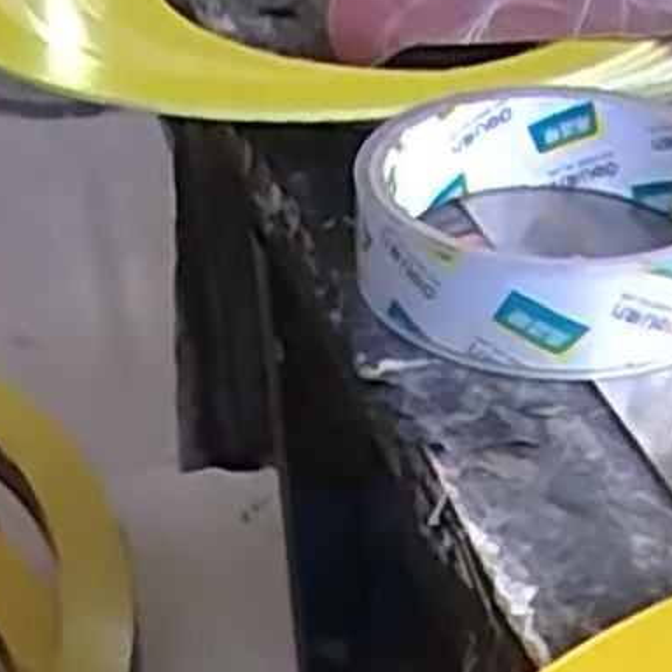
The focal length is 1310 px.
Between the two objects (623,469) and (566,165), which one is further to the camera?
(566,165)

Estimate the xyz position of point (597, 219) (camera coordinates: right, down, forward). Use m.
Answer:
(0.067, -0.030, 0.332)

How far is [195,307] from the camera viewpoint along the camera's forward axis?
2.286 ft

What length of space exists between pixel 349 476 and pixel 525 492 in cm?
27.8

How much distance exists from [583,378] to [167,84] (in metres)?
0.137

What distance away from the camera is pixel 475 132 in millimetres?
324

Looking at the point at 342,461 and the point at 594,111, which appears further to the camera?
the point at 342,461

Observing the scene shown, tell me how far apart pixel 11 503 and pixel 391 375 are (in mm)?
882

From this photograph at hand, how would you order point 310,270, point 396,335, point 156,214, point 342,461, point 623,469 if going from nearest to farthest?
point 623,469 → point 396,335 → point 310,270 → point 342,461 → point 156,214

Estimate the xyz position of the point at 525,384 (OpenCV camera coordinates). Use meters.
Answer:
(0.038, 0.010, 0.264)

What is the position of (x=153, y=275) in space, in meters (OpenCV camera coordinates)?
(-0.280, -0.092, 2.045)

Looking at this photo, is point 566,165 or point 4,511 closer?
point 566,165

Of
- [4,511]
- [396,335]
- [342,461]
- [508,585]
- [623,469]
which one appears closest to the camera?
[508,585]

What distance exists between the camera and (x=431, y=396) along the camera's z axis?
0.861ft

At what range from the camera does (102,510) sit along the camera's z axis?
1023 mm

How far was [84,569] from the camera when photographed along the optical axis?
3.323ft

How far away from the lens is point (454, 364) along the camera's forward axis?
0.268m

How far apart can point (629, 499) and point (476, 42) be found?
0.509ft

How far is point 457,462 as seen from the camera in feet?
0.804

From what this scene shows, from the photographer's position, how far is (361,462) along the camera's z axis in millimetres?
502

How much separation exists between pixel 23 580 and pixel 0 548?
0.130ft

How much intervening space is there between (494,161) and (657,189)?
4.1 cm

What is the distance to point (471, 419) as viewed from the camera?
256mm
